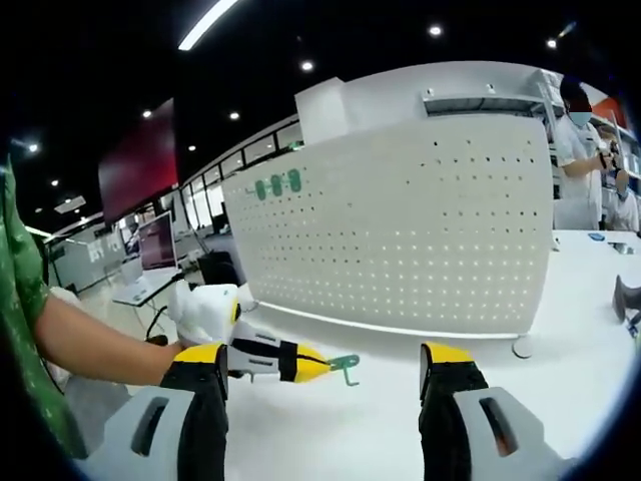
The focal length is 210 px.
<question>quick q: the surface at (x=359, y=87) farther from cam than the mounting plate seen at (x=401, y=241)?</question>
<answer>yes</answer>
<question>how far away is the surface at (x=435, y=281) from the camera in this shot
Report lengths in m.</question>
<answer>about 0.312 m</answer>
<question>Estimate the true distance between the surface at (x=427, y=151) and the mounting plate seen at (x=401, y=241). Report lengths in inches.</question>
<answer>about 5.7 in</answer>
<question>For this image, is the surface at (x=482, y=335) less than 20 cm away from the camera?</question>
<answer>no</answer>
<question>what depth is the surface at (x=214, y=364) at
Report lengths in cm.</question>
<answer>about 8.1 cm</answer>
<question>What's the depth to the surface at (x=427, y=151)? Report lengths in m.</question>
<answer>about 0.254 m</answer>
